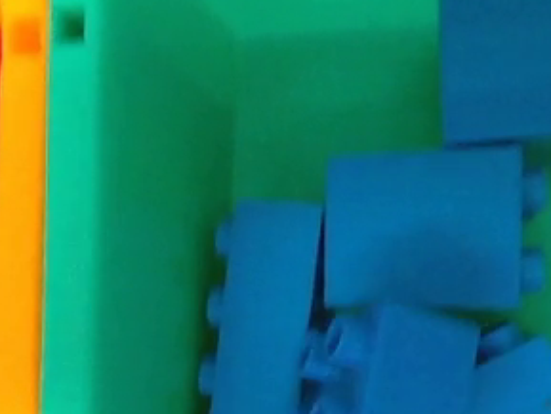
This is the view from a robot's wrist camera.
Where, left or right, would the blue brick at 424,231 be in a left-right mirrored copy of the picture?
left

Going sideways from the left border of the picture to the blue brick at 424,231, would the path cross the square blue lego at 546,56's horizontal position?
no

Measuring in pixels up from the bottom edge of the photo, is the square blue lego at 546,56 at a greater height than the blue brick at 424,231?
yes

